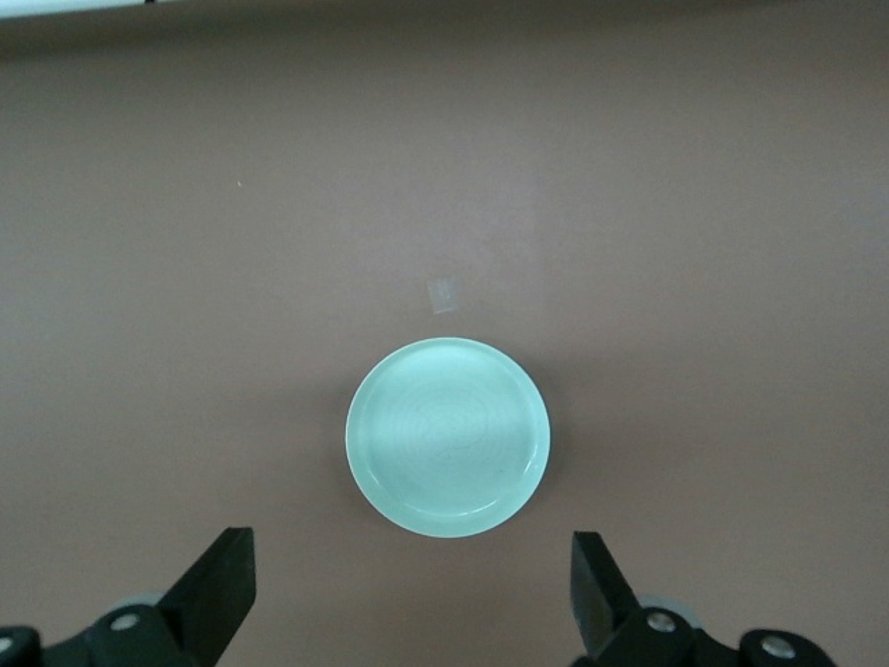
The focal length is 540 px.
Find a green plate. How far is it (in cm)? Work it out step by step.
Pixel: (449, 423)
Endpoints: (346, 437), (549, 437)
Span in the image = 549 - 346 = 203 px
Actual span ≈ 18.5 cm
Depth = focal length * actual span / span in the image = 540 * 18.5 / 203 = 49.2 cm
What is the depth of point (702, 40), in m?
0.470
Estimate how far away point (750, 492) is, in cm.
50.3
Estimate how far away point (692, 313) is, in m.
0.489
